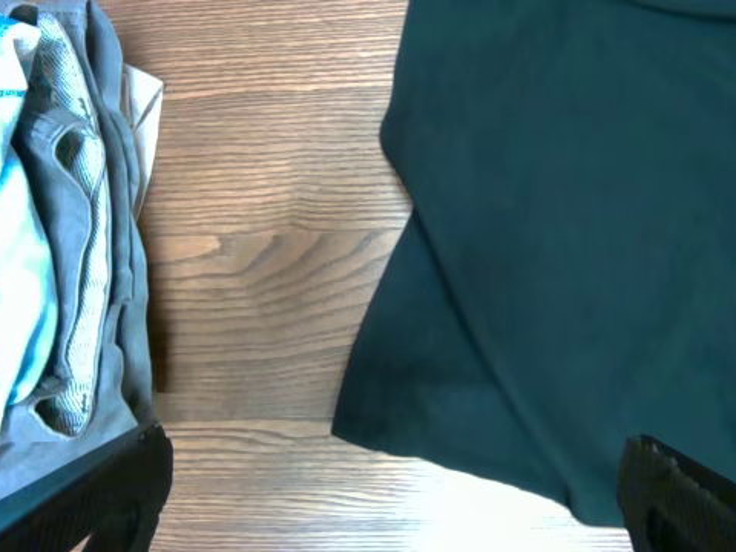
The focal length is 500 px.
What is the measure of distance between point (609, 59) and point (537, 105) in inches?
2.04

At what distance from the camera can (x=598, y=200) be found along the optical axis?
302mm

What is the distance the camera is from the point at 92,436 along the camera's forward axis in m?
0.270

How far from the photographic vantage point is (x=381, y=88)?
0.310 m

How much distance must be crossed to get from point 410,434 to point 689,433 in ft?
0.588

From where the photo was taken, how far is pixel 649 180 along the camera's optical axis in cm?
29.9

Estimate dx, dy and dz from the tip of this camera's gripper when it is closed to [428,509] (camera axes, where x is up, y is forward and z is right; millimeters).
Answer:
(-122, 234, 36)

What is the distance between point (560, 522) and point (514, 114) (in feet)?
0.877

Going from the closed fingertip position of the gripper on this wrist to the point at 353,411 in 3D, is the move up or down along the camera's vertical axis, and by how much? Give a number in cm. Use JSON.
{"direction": "down", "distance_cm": 5.3}

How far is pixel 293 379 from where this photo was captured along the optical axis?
12.98 inches

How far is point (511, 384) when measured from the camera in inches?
12.24

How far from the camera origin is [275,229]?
323 mm

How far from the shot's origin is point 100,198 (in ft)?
0.891

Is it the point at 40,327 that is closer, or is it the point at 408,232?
the point at 40,327

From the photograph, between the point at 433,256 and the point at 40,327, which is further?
the point at 433,256

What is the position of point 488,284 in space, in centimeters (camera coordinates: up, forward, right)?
(-0.5, 31.1, 7.6)

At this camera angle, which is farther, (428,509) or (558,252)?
(428,509)

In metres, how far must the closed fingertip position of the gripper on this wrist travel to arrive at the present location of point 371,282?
0.227

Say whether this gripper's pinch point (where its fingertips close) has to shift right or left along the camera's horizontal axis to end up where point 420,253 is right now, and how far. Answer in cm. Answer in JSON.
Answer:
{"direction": "right", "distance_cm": 2.9}

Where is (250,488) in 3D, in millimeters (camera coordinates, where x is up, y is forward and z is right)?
(-143, 338, -78)

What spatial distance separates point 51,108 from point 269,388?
196mm

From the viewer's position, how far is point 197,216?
1.071 feet

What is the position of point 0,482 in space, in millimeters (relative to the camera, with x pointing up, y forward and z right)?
(-109, 273, -194)

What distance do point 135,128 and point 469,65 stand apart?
0.686 ft

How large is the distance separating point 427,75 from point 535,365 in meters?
0.194
